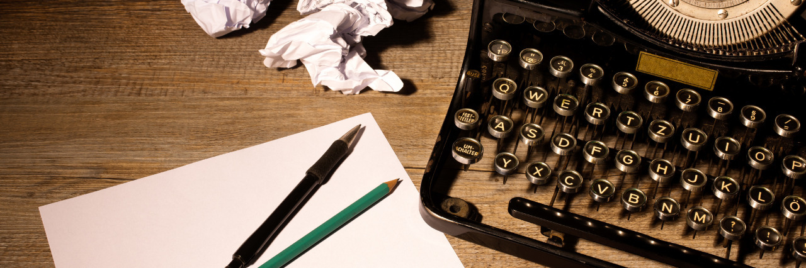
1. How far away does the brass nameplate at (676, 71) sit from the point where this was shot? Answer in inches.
approximately 18.9 in
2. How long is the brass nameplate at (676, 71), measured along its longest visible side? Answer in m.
approximately 0.047 m
